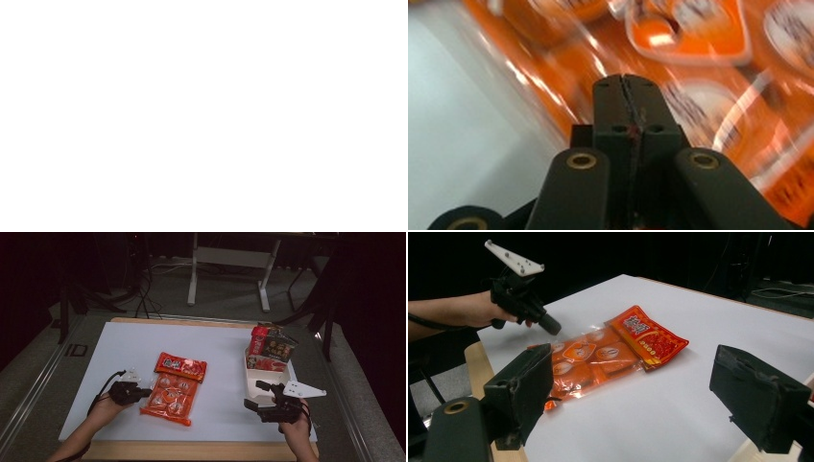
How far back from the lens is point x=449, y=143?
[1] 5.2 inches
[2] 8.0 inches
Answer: 1
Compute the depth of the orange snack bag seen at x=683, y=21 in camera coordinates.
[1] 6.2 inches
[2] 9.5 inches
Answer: 1
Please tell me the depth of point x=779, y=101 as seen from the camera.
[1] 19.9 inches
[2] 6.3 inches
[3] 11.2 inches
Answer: 2
